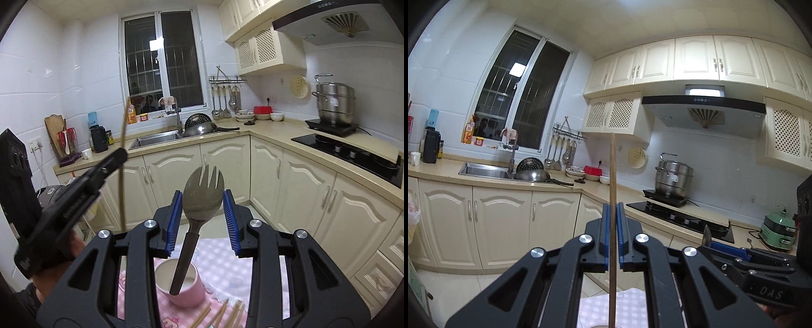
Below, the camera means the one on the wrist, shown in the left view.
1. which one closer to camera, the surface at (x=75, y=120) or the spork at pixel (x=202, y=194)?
The spork at pixel (x=202, y=194).
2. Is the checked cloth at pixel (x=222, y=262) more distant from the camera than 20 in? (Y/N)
N.
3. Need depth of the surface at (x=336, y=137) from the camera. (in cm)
58.4 cm.
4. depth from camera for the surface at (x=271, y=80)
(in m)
1.516 m.
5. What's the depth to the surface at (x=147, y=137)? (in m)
1.469 m.
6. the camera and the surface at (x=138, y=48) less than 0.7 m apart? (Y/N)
N.
